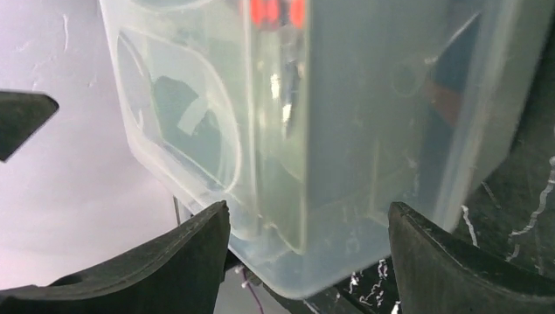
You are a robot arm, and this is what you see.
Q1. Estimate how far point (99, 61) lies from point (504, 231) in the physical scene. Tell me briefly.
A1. Around 0.700 m.

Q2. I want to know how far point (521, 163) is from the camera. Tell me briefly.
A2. It's about 0.264 m away.

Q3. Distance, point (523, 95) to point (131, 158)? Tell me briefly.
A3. Straight line: 0.756 m.

